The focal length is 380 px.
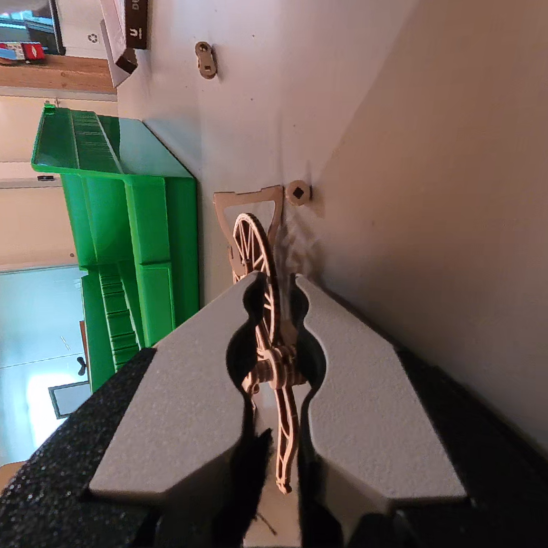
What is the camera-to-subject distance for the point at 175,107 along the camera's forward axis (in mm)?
326

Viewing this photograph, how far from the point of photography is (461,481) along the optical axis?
0.204 feet

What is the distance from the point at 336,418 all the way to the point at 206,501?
1.15 inches

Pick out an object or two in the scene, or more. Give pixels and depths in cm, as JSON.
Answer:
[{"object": "round washer", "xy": [299, 194], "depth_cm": 14.8}, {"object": "link", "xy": [205, 60], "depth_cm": 22.2}, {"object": "wheel", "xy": [256, 249], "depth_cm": 16.5}]

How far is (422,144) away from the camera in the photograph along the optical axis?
0.097 meters

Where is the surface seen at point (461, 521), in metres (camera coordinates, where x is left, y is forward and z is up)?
(-0.030, 0.056, -0.039)

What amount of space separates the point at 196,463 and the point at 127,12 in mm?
415

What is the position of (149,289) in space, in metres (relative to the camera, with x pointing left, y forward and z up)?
(0.094, 0.291, -0.014)

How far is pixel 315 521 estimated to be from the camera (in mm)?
159

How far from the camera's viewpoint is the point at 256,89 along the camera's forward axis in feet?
0.591

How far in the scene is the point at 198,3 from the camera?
0.778 feet

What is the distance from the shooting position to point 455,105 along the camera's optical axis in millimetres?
88

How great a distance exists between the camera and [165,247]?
11.12 inches
